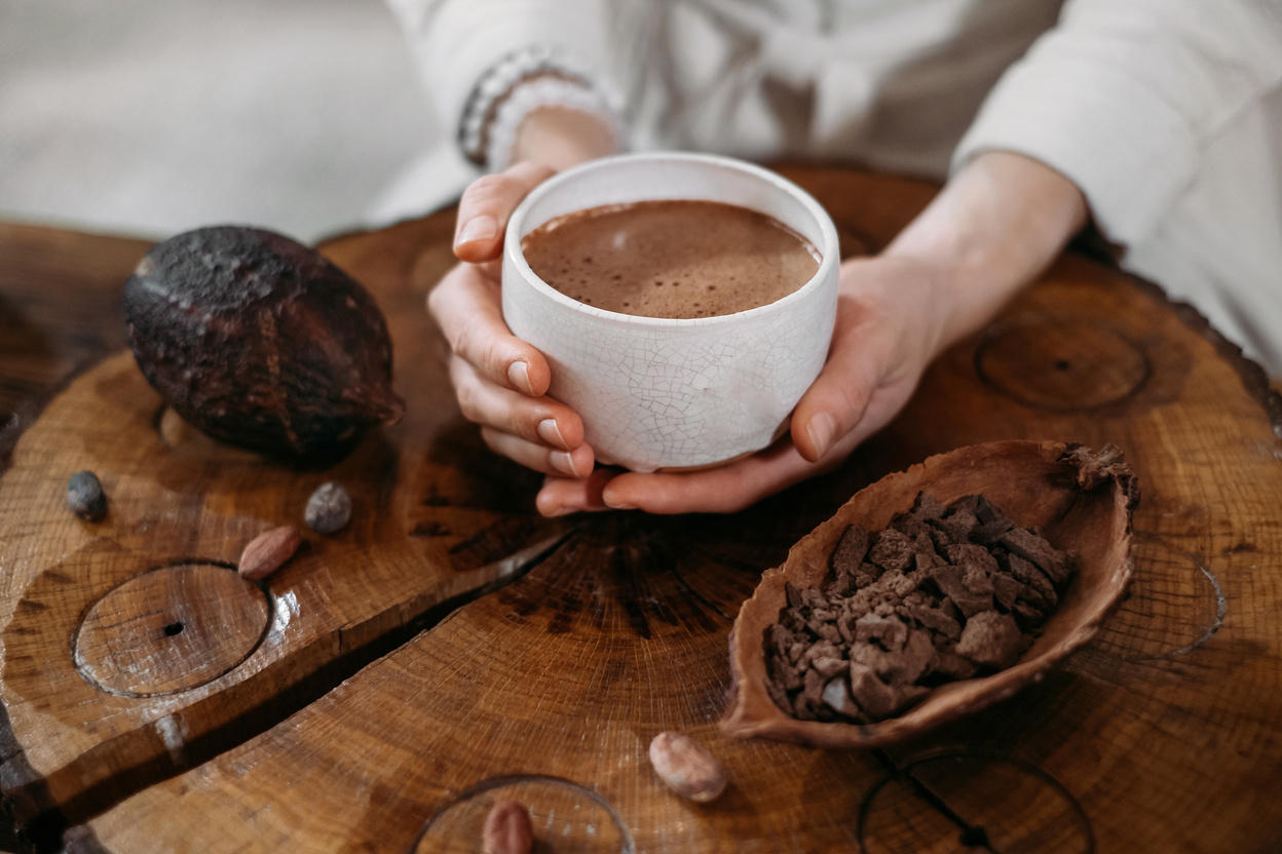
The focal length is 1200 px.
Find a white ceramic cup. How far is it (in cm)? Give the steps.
Position in the image: (667, 356)
Endpoints: (536, 190), (782, 428)
Apparent size = sqrt((782 - 536)^2 + (428 - 190)^2) = 342 px
True size ≈ 10.6 cm
Distance from the camera = focal length * true size / apparent size = 1200 * 10.6 / 342 = 37.2 cm
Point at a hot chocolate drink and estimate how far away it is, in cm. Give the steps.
Position in the image: (670, 259)
Endpoints: (523, 254), (818, 262)
Apparent size = sqrt((818 - 523)^2 + (262 - 254)^2) = 295 px
True size ≈ 9.9 cm
Distance from the camera = focal length * true size / apparent size = 1200 * 9.9 / 295 = 40.3 cm
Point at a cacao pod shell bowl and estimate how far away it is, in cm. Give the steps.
Position in the image: (1029, 500)
Endpoints: (722, 719), (1133, 476)
Apparent size = sqrt((1133 - 722)^2 + (719 - 476)^2) = 477 px
True size ≈ 14.4 cm
Distance from the camera = focal length * true size / apparent size = 1200 * 14.4 / 477 = 36.2 cm
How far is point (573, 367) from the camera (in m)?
0.37
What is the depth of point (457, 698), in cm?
35.8
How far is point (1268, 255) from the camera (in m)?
0.57
